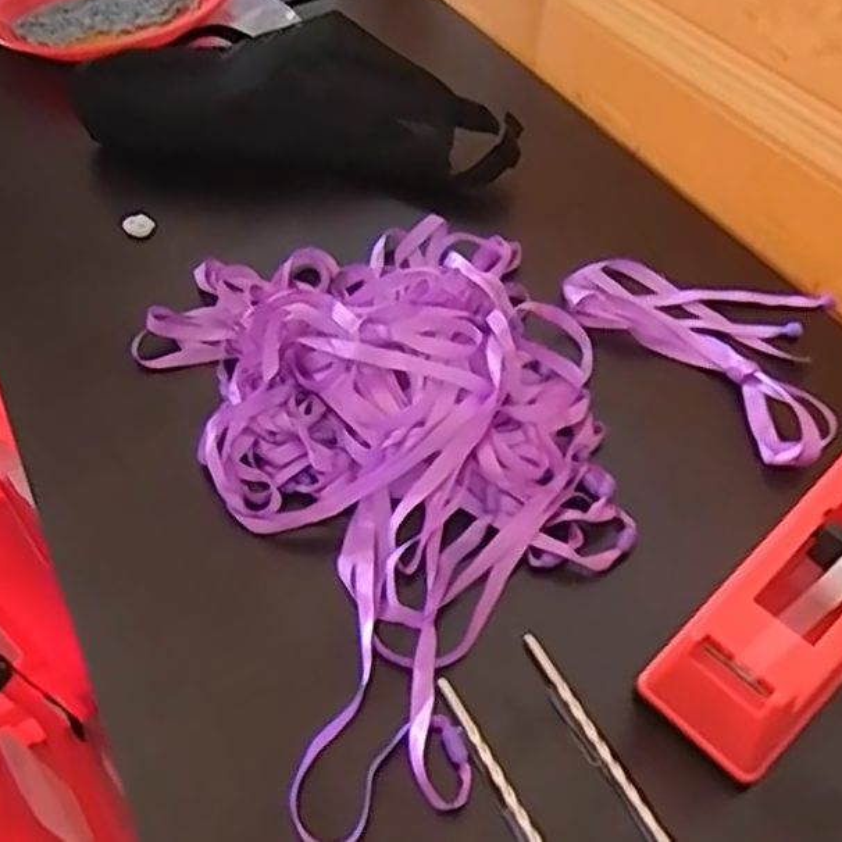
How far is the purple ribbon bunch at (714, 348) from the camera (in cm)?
56.3
